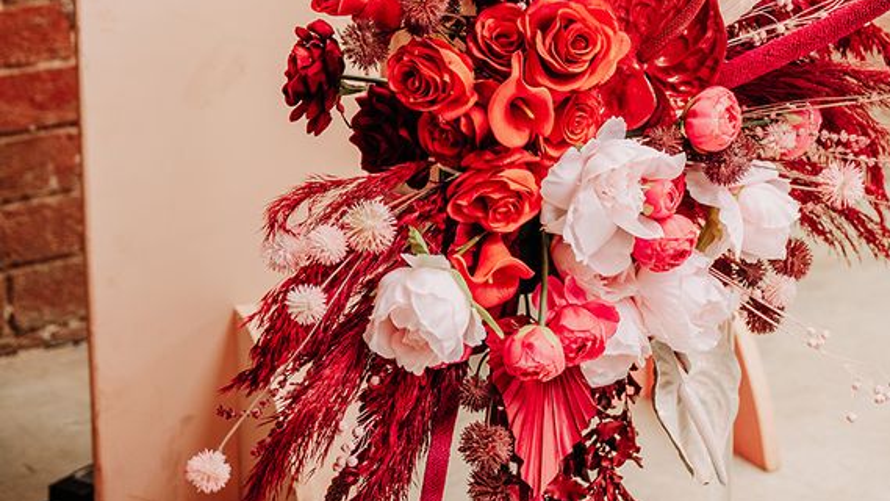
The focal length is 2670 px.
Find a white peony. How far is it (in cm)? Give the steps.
Position in the image: (604, 196)
Edges: (579, 257), (624, 121)
Apparent size = sqrt((624 - 579)^2 + (257 - 121)^2) = 143 px
True size ≈ 10.9 cm
Distance = focal length * true size / apparent size = 2670 * 10.9 / 143 = 203.5 cm
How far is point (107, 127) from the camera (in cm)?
286.8
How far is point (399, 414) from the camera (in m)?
2.06
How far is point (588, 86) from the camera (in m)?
2.04
